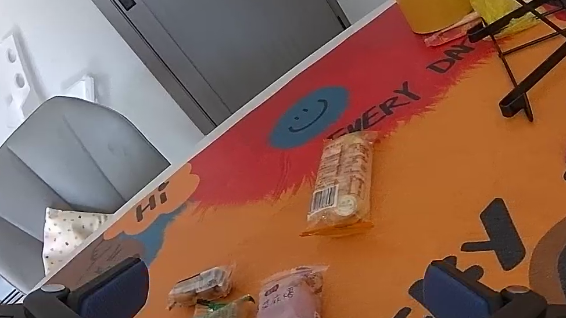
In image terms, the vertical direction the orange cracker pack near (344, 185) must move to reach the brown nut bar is down.
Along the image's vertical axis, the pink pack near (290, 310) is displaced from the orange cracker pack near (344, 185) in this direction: down.
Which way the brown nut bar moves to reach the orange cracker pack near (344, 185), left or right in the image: right.
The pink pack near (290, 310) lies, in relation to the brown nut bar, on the right side of it in the image.
